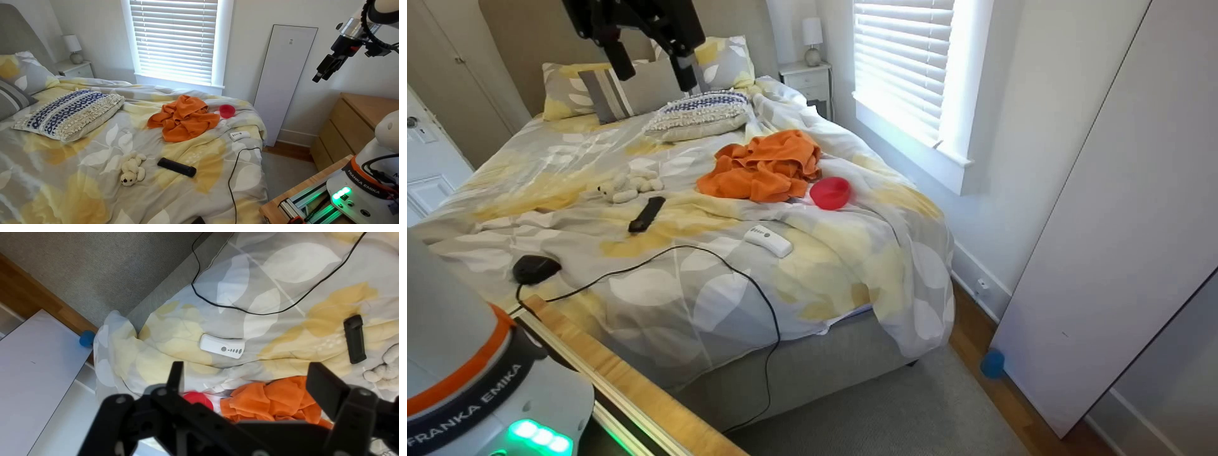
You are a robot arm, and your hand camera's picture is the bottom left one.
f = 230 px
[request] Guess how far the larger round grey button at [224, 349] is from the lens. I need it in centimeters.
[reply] 66.5
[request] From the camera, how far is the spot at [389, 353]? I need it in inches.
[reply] 29.6
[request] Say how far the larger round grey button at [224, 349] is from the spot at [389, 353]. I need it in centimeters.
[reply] 56.1
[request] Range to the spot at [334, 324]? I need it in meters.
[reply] 0.665
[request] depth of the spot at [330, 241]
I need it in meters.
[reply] 0.558
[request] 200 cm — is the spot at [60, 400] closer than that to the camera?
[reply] Yes
